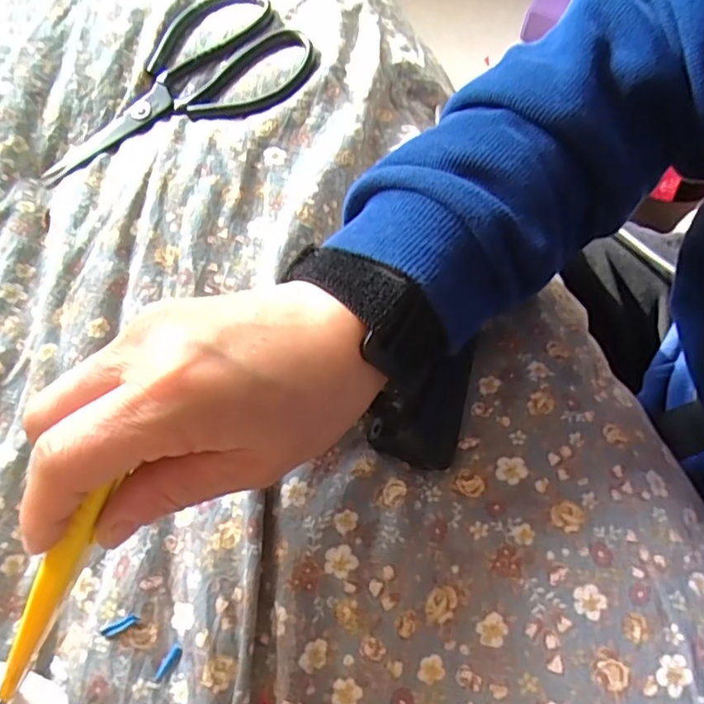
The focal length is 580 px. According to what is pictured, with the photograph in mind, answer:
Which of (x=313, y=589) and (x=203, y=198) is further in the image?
(x=203, y=198)

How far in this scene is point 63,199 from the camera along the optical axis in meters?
0.322

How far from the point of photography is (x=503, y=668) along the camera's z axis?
0.230 meters

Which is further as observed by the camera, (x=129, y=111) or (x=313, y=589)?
(x=129, y=111)

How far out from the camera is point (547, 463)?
0.261 metres

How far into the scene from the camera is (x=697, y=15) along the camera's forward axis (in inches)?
8.86

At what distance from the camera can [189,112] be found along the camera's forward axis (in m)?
0.338

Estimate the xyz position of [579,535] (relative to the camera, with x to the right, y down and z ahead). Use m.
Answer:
(0.091, 0.073, 0.248)

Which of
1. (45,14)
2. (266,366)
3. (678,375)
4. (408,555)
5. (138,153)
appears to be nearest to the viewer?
(266,366)

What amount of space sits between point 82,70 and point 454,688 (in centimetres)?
39.1

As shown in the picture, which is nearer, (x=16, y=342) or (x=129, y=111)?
(x=16, y=342)

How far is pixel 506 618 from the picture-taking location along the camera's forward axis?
0.235 meters

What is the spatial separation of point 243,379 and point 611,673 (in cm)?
17.3

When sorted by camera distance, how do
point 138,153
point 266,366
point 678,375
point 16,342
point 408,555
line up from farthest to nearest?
point 678,375
point 138,153
point 16,342
point 408,555
point 266,366

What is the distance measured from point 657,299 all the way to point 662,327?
0.025 meters

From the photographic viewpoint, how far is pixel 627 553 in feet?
0.814

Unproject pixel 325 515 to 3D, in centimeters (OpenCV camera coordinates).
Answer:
(-1.1, 6.7, 24.9)

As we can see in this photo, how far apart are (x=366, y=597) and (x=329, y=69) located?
288mm

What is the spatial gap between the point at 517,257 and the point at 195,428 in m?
0.140

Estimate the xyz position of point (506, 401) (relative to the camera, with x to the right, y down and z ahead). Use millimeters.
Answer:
(70, 22, 275)

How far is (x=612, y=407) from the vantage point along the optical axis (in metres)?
0.292

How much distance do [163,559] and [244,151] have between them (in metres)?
0.214

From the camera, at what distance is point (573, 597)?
0.237 m
